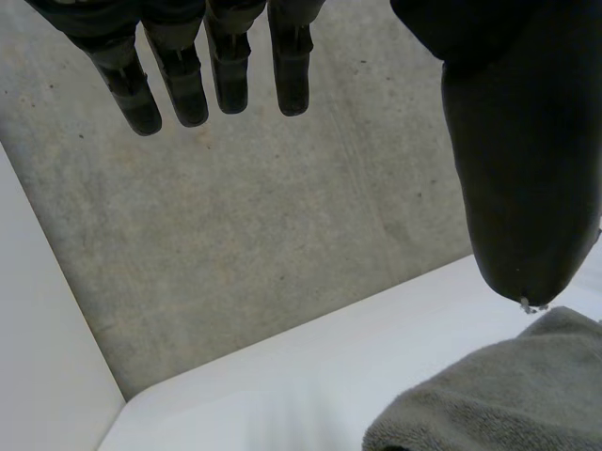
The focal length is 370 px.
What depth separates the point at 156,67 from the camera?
2.109 feet

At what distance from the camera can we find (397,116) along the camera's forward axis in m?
0.705

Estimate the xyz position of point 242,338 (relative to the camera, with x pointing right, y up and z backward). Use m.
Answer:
(-0.116, -0.214, -0.715)

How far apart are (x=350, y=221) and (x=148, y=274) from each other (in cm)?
39.3

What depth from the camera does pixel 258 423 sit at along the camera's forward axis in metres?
0.466

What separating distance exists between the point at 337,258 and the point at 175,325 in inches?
13.13

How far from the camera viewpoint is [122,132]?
0.651m

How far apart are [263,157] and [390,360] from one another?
1.343 ft

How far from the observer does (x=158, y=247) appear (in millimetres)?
679

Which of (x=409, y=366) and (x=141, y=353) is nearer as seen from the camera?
(x=409, y=366)

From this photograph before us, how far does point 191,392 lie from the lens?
616 millimetres

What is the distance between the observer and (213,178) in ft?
2.223

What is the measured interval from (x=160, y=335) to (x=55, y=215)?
0.942 ft

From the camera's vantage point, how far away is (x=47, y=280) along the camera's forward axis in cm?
60.7

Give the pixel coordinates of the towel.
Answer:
(499, 396)

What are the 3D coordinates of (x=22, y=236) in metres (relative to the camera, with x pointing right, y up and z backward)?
(-0.453, -0.012, -0.592)

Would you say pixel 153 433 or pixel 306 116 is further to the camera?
pixel 306 116
